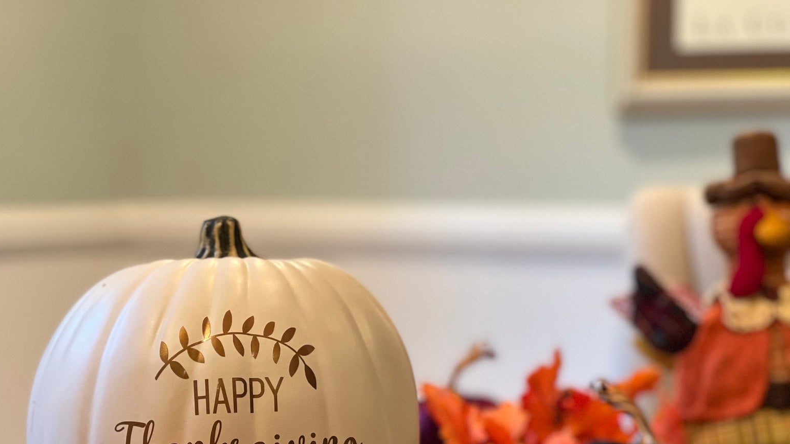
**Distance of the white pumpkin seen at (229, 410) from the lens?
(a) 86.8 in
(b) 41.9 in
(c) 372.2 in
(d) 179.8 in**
(b) 41.9 in

